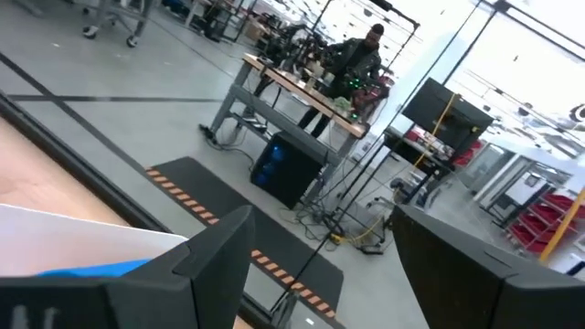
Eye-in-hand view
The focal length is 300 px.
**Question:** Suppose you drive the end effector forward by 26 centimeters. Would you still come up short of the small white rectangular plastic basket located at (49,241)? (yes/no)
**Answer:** No

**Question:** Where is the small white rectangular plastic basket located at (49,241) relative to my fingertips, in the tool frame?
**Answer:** Left: 0.231 meters, then down: 0.100 meters, then forward: 0.127 meters

